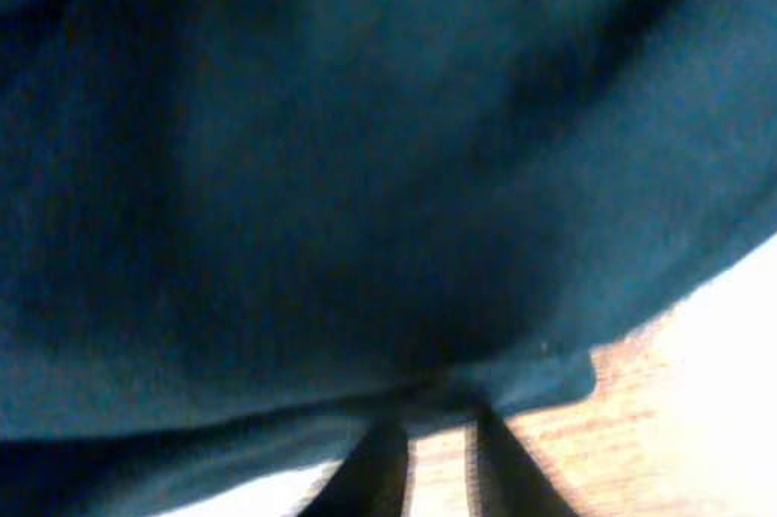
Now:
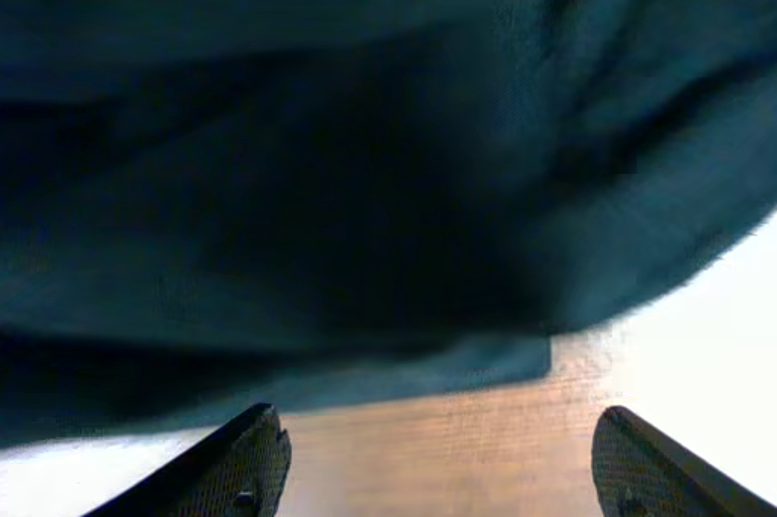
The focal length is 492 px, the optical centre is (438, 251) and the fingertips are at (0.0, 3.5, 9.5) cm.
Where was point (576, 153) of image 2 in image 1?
[542, 57]
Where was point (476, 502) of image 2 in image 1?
out of view
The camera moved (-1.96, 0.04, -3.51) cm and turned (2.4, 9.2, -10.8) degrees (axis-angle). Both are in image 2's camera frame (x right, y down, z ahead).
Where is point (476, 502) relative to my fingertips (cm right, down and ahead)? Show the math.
In image 1: out of view, so can't triangulate
Estimated depth ≈ 15.3 cm
Right of the camera = (x - centre x) · depth / focal length = (476 - 438) · 15.3 / 492 = 1.2 cm
Down from the camera = (y - centre y) · depth / focal length = (502 - 251) · 15.3 / 492 = 7.8 cm
From the fingertips = (right, down, depth) - fingertips = (1.2, 7.8, 15.3) - (0.0, 3.5, 9.5) = (1.2, 4.3, 5.8) cm
Would the fingertips close on that exact spot? no
